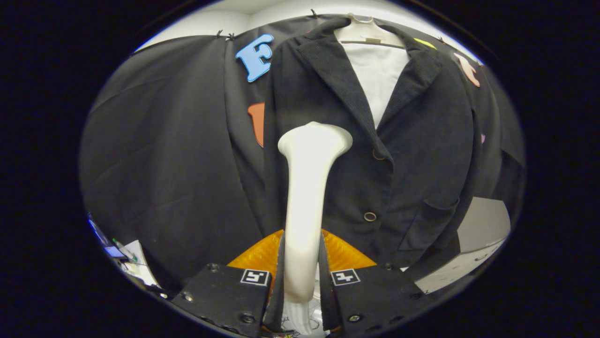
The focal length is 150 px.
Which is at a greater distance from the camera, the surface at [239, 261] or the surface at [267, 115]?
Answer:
the surface at [267, 115]
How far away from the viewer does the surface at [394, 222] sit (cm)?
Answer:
about 21.7 cm
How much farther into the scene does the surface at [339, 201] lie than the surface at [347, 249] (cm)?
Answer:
about 15.6 cm
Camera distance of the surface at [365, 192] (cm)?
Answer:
about 22.7 cm
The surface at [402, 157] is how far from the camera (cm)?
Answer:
about 18.7 cm
